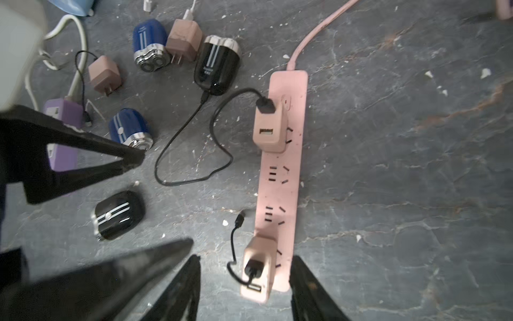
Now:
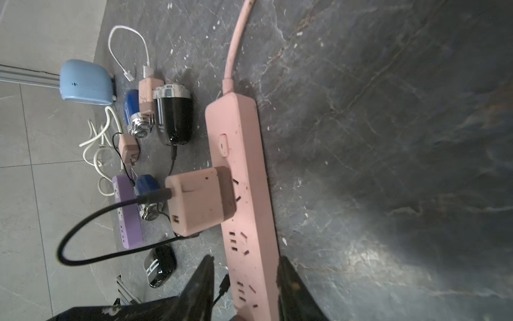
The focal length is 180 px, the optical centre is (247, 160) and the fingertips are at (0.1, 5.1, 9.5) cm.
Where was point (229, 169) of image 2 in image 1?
[287, 119]
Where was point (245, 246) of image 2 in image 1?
[285, 177]
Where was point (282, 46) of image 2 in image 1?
[333, 62]
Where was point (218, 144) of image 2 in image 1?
[282, 99]
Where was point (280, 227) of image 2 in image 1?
[302, 174]
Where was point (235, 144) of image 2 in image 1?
[298, 104]
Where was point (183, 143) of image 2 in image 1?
[216, 93]
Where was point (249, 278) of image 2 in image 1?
[282, 201]
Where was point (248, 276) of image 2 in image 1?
[281, 200]
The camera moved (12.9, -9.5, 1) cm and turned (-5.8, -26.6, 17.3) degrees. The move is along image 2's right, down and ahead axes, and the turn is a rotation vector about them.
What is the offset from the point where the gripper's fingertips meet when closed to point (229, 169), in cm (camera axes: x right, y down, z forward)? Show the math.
Same point in image 1: (287, 119)
Lens distortion: small
Without the rotation = (287, 119) rotated by (5.8, 26.6, -17.3) degrees = (372, 59)
Shift in x = 372 - 229 = 143 px
Pixels from centre = 372 - 247 = 125 px
Depth = (focal length * move right - pixels from centre * move ahead) / shift = (180 * 12.9 - 125 * 1) / 143 = (2322 - 125) / 143 = 2197 / 143 = 15.4 cm
Right of the camera = (x - centre x) * depth / focal length = (229 - 247) * 15.4 / 180 = -1.5 cm
Down from the camera = (y - centre y) * depth / focal length = (169 - 160) * 15.4 / 180 = 0.8 cm
From the fingertips = (right, down, depth) - fingertips = (-1.5, 0.8, 15.4) - (0.1, 5.1, 9.5) = (-1.6, -4.3, 5.9) cm
Is that point where the fingertips would close? no
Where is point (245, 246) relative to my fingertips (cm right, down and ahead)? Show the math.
Same point in image 1: (285, 177)
Lens distortion: small
Without the rotation = (285, 177) rotated by (5.8, 26.6, -17.3) degrees = (390, 131)
Shift in x = 390 - 245 = 145 px
Pixels from centre = 390 - 247 = 143 px
Depth = (focal length * move right - pixels from centre * move ahead) / shift = (180 * 12.9 - 143 * 1) / 145 = (2322 - 143) / 145 = 2179 / 145 = 15.0 cm
Right of the camera ~ -0.1 cm
Down from the camera ~ 6.7 cm
From the fingertips = (right, down, depth) - fingertips = (-0.1, 6.7, 15.0) - (0.1, 5.1, 9.5) = (-0.2, 1.6, 5.5) cm
Is that point where the fingertips would close? no
